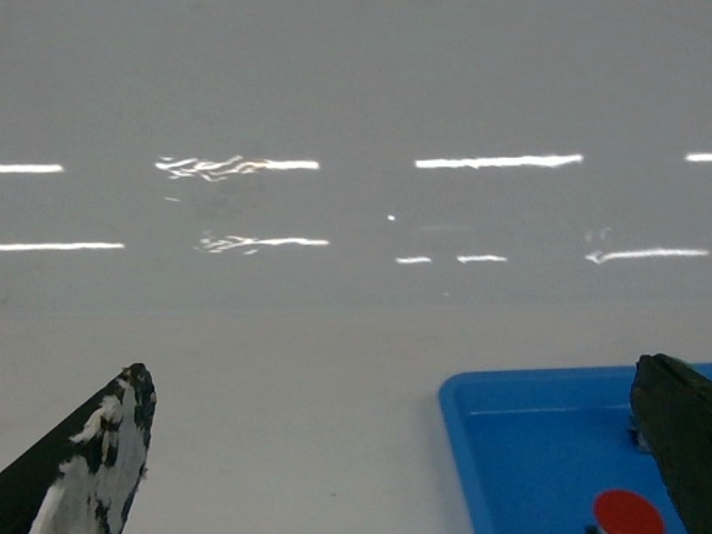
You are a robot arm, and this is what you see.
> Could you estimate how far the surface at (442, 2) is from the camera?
65 cm
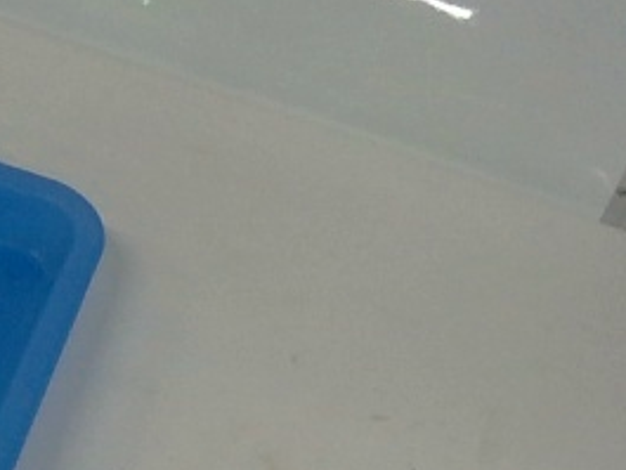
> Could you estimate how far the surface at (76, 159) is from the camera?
49 cm
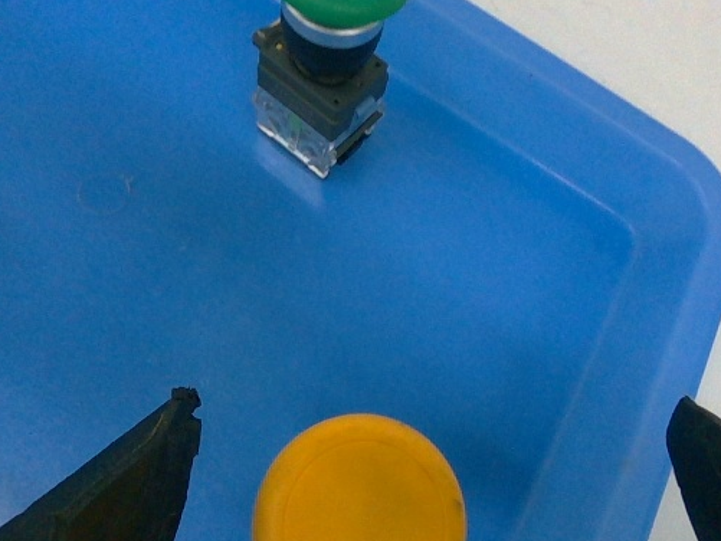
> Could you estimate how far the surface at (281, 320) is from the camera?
18 cm
